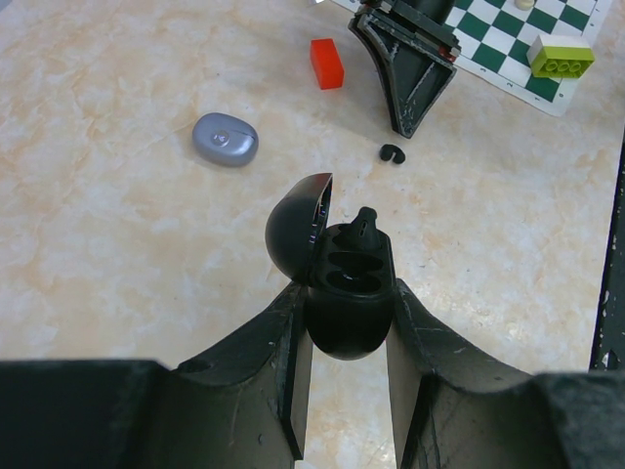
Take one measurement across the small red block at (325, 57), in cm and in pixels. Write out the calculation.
Physical span ≈ 5.7 cm
Edge pixels: (319, 39), (335, 88)
Span in the image = √((335 - 319)² + (88 - 39)²) = 52 px
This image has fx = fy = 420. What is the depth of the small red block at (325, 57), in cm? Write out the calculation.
Distance from the camera = focal length · physical span / span in the image = 420 · 5.7 / 52 = 46.0 cm
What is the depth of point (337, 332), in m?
0.11
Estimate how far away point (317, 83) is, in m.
0.47
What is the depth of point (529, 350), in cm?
38.8
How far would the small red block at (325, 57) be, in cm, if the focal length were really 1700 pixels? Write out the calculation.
Distance from the camera = focal length · physical span / span in the image = 1700 · 5.7 / 52 = 186.3 cm
